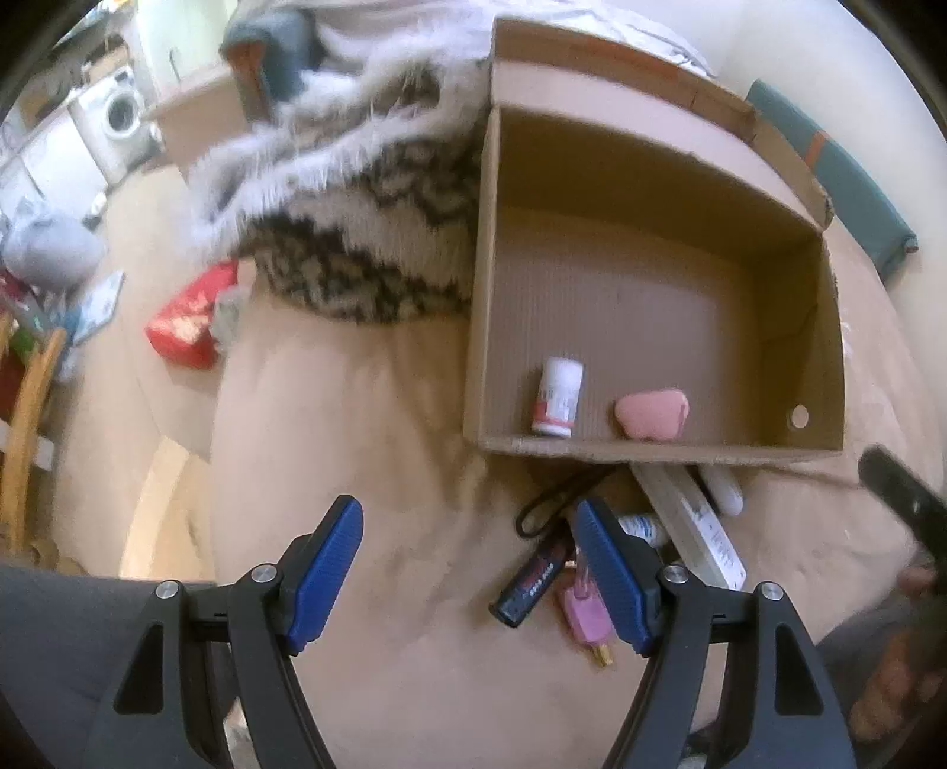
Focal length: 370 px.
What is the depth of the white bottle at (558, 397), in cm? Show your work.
Physical size ≈ 2.5 cm
Edge pixels: (538, 393), (578, 401)
Size in the image = sqrt((578 - 538)^2 + (401 - 393)^2) = 41 px
Depth = focal length * physical size / size in the image = 370 * 2.5 / 41 = 22.6 cm
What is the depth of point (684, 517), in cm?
18.3
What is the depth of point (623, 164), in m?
0.176
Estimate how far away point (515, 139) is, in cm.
17.1
